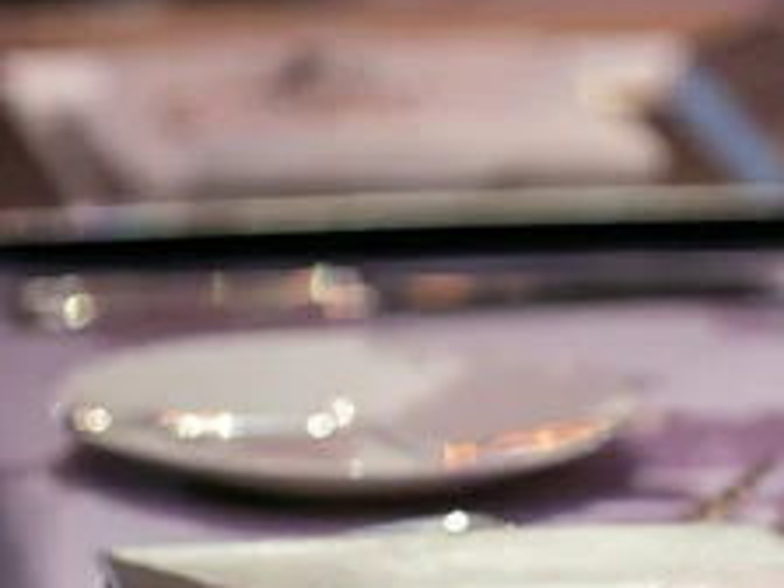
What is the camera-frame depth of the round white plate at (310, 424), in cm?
211.2
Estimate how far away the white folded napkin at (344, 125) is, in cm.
252.9
